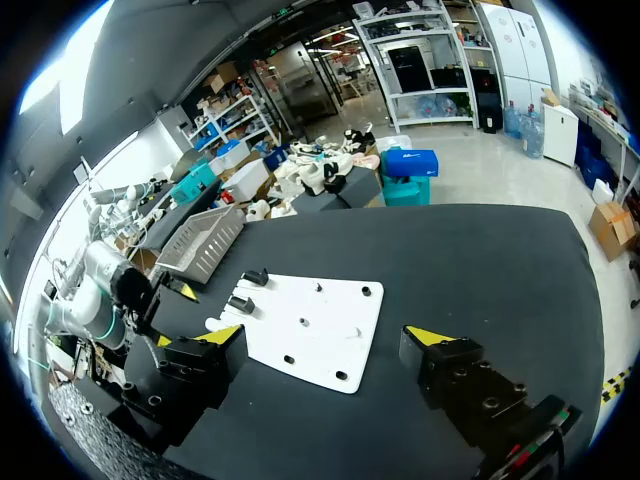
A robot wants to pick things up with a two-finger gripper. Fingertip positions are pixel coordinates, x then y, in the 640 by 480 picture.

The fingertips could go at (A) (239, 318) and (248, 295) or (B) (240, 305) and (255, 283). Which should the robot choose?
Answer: A

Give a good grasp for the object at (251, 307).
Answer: [[240, 318], [250, 295]]

